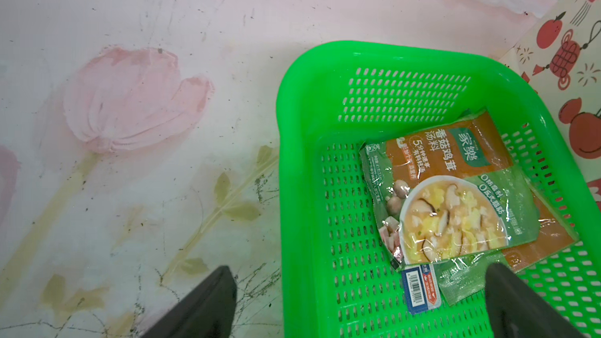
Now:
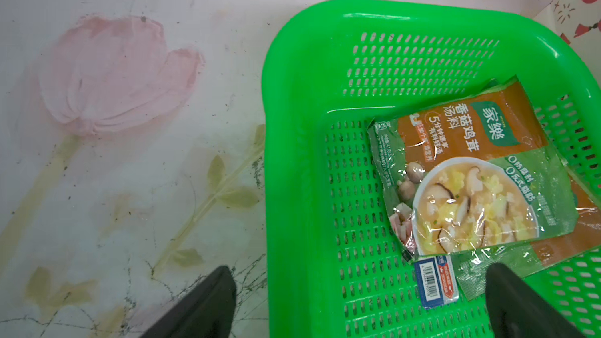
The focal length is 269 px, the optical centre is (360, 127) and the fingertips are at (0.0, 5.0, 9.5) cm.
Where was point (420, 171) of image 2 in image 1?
[406, 188]
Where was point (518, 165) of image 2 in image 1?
[489, 183]
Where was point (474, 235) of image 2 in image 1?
[454, 245]
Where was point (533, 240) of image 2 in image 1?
[504, 248]
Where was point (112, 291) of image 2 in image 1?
[123, 296]
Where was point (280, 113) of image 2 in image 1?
[291, 133]
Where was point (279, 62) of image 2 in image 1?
[291, 91]
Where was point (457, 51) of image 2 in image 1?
[436, 85]
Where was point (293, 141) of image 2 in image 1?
[301, 156]
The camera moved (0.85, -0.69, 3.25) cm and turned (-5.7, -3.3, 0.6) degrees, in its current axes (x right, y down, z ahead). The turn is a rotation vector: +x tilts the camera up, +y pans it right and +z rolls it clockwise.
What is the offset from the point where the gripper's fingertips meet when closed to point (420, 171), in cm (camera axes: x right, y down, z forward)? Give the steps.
Match in image 1: (406, 188)
Lens distortion: small, but non-square pixels can throw off triangulation
Depth ≈ 23.3 cm
Right of the camera ≈ 5.2 cm
Down from the camera ≈ 3.6 cm
From the fingertips = (right, down, depth) - fingertips = (5.2, 3.6, 23.3) - (0.0, 5.0, 9.5) = (5.2, -1.4, 13.8) cm
Between the fingers? no
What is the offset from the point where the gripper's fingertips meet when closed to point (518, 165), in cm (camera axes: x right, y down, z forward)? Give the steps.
Match in image 1: (489, 183)
Lens distortion: small
Corrected for the turn = (489, 183) rotated by (5.7, 3.3, -0.6) degrees = (507, 155)
Parallax in x = 507 - 518 = -11 px
Pixels from centre = 507 - 360 = 147 px
Depth = (focal length * move right - pixels from centre * move ahead) / parallax = (269 * 0.85 - 147 * 3.25) / (-11) = (228.65 - 477.75) / (-11) = -249.1 / (-11) = 22.6 cm
Right of the camera ≈ 13.3 cm
Down from the camera ≈ 3.0 cm
From the fingertips = (right, down, depth) - fingertips = (13.3, 3.0, 22.6) - (0.0, 5.0, 9.5) = (13.3, -2.0, 13.1) cm
Between the fingers? no
